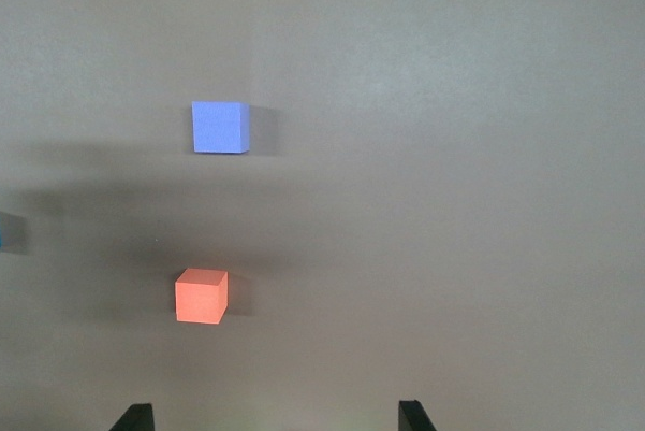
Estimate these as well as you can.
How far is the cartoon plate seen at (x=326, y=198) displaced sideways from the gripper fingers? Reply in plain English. This photo doesn't show any cartoon plate.
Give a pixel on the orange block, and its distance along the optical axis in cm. (x=201, y=297), 59.0 cm
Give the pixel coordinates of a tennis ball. I can't tell, because I don't see any tennis ball.
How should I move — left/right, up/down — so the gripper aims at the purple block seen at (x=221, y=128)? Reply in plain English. 8.8 cm to the left and 17.7 cm up.
